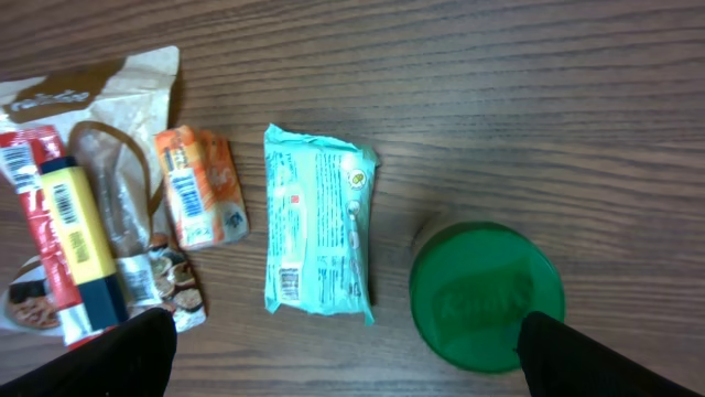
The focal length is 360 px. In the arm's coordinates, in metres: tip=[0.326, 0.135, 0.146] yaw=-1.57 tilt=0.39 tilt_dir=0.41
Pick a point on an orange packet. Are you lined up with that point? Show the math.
Orange packet: pixel (202, 183)
Where the gripper would land: (386, 232)
Gap right in the image ≈ -0.109 m
Gap up in the image ≈ 0.034 m
Image right, in the arm's axes = (cos(yaw), sin(yaw)) = (cos(-1.57), sin(-1.57)) = (0.001, -1.000)
Image up, in the arm's axes = (-sin(yaw), cos(yaw)) = (1.000, 0.001)
Move = gap right × image right + gap up × image up = -0.109 × (0.001, -1.000) + 0.034 × (1.000, 0.001) = (0.034, 0.109) m
New position = tip + move = (0.326, 0.135) + (0.034, 0.109) = (0.360, 0.244) m
Length of the move = √(0.034² + 0.109²) = 0.114 m
Lined up (within 0.02 m)? 0.114 ≥ 0.02, so no
